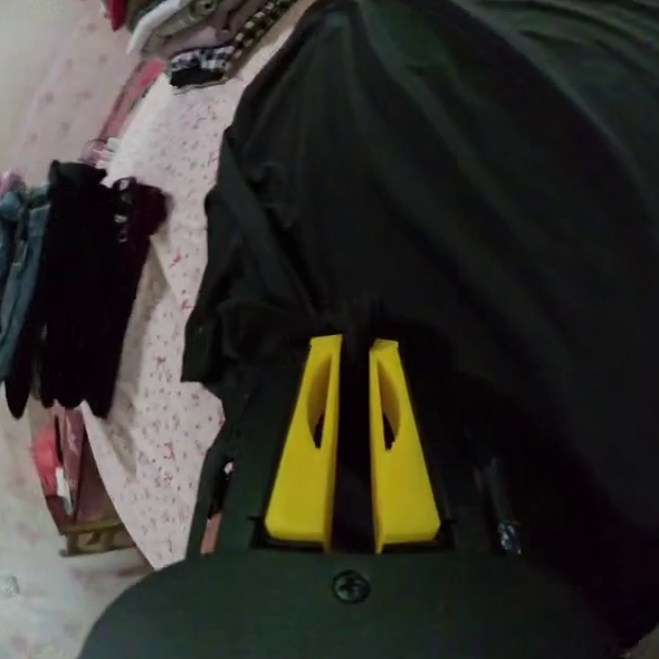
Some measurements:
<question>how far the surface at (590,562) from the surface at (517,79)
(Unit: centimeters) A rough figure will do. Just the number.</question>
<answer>39</answer>
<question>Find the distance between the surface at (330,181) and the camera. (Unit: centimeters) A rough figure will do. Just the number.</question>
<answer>29</answer>
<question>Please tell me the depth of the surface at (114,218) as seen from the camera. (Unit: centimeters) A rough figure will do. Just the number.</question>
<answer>43</answer>
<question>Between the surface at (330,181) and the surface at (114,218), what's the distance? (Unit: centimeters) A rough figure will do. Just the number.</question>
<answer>38</answer>
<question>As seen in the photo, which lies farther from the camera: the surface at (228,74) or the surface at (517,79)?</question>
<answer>surface at (228,74)</answer>
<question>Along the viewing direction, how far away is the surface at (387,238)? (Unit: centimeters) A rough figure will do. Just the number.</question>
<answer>25</answer>
